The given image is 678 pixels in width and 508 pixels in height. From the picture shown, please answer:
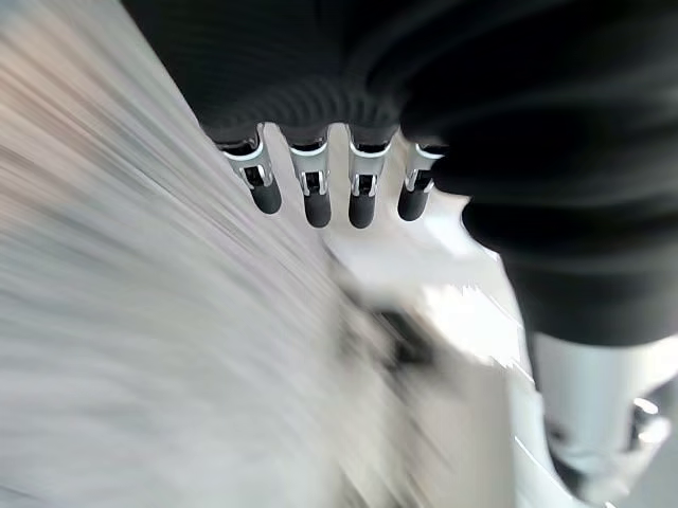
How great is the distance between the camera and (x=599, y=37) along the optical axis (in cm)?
7.3

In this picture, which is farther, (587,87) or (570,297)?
(570,297)

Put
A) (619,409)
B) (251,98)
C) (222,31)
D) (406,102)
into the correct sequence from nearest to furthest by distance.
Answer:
(222,31) → (251,98) → (406,102) → (619,409)

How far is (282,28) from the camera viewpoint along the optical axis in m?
0.063

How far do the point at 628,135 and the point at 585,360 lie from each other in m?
0.126

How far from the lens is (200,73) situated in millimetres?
75

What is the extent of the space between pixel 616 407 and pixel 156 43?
0.252m

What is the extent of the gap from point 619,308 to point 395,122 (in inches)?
4.54

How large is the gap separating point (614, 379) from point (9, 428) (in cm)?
94.8

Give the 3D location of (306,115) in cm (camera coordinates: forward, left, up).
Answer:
(9.5, 1.1, 4.5)

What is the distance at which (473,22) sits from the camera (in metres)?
0.080

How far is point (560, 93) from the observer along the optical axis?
8.3cm

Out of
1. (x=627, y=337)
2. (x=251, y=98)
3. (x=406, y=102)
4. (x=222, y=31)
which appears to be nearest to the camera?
(x=222, y=31)

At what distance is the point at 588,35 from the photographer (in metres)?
0.074

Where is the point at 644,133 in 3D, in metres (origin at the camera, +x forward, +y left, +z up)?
(0.084, -0.076, 0.035)

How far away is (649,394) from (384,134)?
22.0 cm

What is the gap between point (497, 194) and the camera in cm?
11.3

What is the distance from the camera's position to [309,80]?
7.8cm

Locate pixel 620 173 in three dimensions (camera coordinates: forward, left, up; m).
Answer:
(0.089, -0.073, 0.027)

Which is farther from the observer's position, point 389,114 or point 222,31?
point 389,114

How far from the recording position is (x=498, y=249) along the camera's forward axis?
0.137 metres
